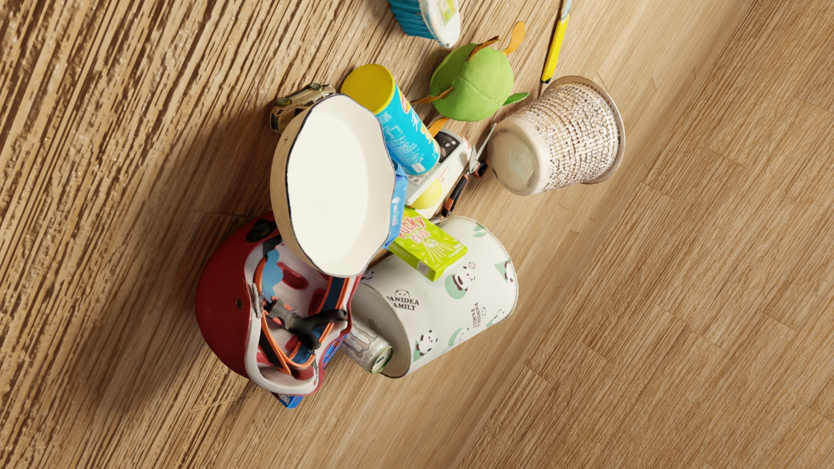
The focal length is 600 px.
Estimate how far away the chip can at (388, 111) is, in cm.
82.3
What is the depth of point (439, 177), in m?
1.05
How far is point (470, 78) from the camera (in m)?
0.86
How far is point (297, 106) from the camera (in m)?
0.67
